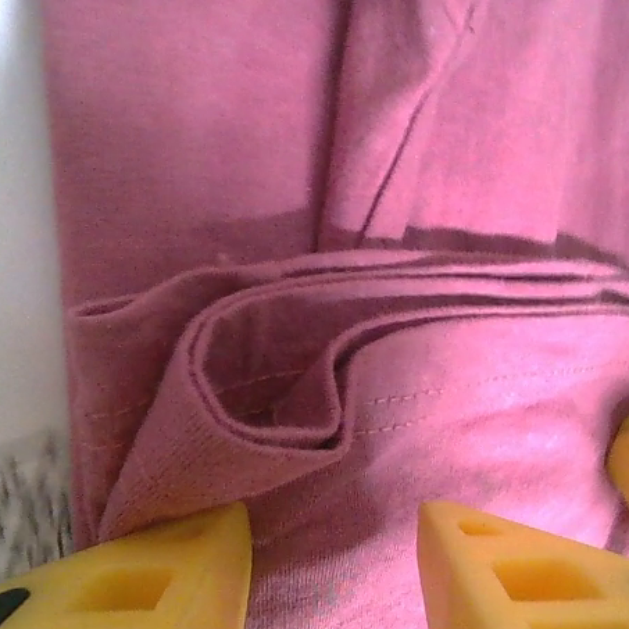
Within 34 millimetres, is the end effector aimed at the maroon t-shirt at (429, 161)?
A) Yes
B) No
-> B)
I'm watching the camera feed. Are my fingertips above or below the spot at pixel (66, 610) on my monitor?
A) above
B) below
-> A)
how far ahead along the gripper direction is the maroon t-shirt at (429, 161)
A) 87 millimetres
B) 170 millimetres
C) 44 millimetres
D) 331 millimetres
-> C)
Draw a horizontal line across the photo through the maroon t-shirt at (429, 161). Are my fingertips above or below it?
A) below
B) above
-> A)
